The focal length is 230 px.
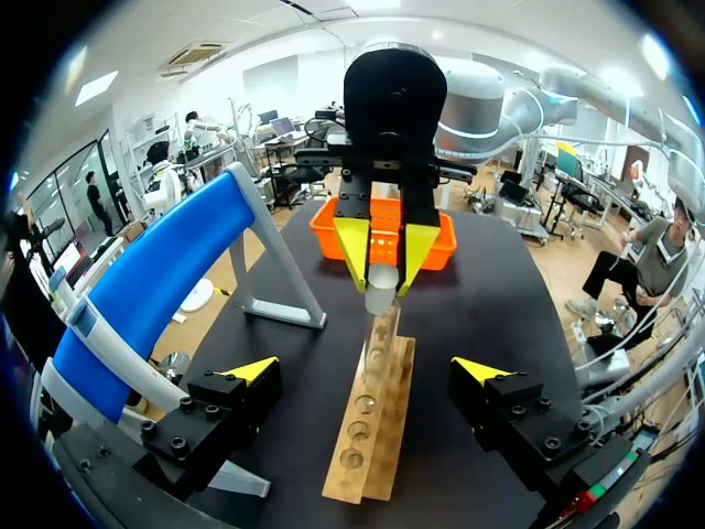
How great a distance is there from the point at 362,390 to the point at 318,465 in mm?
133

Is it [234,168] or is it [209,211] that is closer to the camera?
[209,211]

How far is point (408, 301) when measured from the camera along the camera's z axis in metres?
0.420

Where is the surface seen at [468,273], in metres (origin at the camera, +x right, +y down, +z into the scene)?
(0.226, -0.004, 0.468)

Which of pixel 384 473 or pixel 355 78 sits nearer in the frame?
pixel 355 78

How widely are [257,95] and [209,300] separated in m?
5.435

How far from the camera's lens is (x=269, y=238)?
0.274m

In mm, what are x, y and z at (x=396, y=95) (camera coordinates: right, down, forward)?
(21, -118, 119)

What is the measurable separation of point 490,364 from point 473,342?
50mm

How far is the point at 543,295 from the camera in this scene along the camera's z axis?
41.0 centimetres

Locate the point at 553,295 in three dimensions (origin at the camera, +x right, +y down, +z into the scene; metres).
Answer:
(1.492, 0.159, 1.386)

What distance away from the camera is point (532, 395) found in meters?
0.063

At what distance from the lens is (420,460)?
0.221 m

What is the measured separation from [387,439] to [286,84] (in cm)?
606.9

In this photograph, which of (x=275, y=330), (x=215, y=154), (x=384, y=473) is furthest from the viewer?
(x=215, y=154)

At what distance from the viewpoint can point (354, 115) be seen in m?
0.141

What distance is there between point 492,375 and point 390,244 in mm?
377

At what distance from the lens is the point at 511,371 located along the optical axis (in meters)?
0.298

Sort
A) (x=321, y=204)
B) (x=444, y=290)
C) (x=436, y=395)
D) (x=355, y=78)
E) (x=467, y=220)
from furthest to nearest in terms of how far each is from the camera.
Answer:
(x=321, y=204), (x=467, y=220), (x=444, y=290), (x=436, y=395), (x=355, y=78)

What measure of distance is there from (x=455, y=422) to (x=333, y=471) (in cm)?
18.2

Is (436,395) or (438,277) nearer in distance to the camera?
(436,395)

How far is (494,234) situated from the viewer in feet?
1.927

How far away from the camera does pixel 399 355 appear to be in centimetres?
32.8
